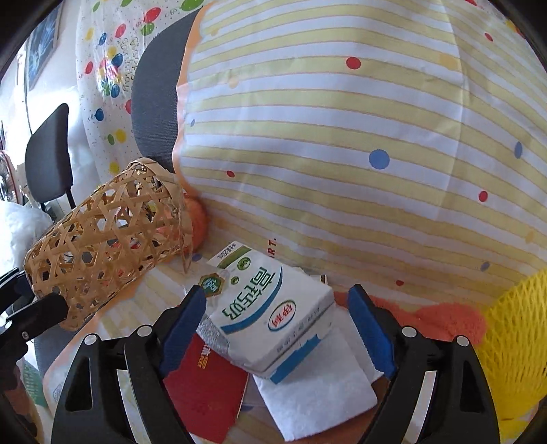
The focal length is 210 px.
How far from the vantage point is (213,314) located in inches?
5.13

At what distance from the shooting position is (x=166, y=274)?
23.1 centimetres

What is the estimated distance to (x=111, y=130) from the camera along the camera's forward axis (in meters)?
0.409

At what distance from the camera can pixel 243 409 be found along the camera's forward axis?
0.360 feet

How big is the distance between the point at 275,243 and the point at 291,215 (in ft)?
0.162

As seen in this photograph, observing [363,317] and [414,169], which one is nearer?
[363,317]

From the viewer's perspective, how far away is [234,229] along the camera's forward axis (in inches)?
10.34

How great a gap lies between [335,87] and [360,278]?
177 millimetres

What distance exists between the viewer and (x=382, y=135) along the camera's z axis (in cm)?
11.8

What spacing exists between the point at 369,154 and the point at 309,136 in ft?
0.149

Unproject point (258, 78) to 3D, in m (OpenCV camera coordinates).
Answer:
(-0.014, -0.127, 0.140)

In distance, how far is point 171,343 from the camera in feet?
0.227

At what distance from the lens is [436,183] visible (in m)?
0.117

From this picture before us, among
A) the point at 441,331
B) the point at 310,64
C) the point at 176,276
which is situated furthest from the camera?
the point at 176,276

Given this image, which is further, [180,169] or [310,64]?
[180,169]

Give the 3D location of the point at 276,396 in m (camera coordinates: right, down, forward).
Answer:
(0.000, 0.100, 0.101)

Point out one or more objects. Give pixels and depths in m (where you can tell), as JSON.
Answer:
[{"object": "yellow foam net", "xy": [513, 342]}, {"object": "red card", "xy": [205, 383], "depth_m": 0.124}, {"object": "orange cloth", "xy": [438, 318], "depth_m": 0.152}, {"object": "crushed white milk carton", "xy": [270, 314], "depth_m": 0.114}]

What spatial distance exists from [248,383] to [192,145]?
238 mm
